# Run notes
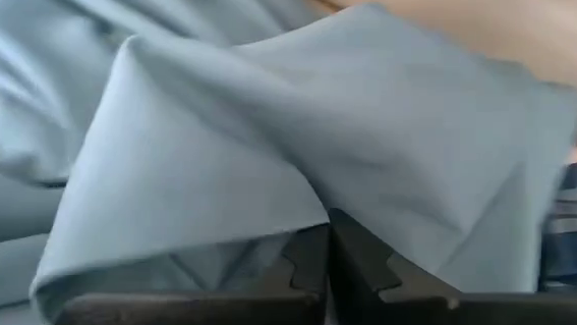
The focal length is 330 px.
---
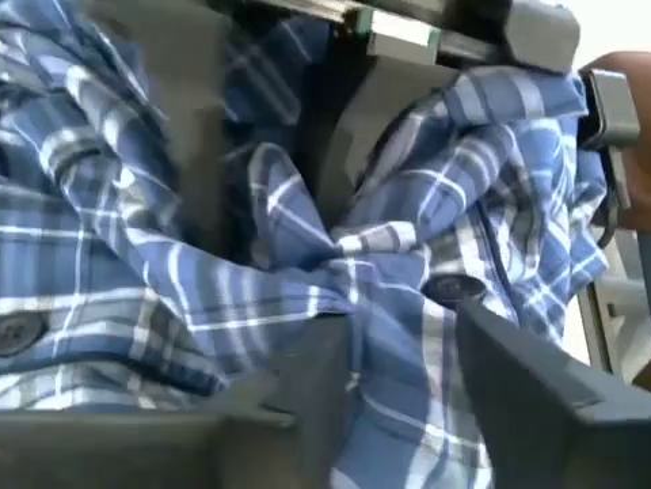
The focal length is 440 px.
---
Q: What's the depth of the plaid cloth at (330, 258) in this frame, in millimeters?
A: approx. 112 millimeters
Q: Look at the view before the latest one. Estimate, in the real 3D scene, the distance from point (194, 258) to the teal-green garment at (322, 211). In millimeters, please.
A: approx. 41 millimeters
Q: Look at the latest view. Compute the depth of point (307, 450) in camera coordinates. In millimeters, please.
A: approx. 69 millimeters
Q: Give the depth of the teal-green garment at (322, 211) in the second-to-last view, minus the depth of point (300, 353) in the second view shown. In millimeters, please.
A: 21 millimeters
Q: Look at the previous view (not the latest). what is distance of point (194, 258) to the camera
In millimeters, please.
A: approx. 100 millimeters
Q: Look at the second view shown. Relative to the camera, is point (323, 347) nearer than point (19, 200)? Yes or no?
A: yes
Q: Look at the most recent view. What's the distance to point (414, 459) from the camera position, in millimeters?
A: approx. 100 millimeters
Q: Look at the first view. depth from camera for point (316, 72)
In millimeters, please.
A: approx. 116 millimeters
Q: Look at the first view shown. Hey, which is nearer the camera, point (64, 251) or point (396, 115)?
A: point (64, 251)
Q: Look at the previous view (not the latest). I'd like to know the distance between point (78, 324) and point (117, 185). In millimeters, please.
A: approx. 65 millimeters
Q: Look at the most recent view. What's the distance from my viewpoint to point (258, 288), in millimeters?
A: approx. 100 millimeters
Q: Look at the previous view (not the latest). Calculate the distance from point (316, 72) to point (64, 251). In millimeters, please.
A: approx. 92 millimeters
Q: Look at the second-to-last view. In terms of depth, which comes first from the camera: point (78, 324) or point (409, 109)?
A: point (78, 324)
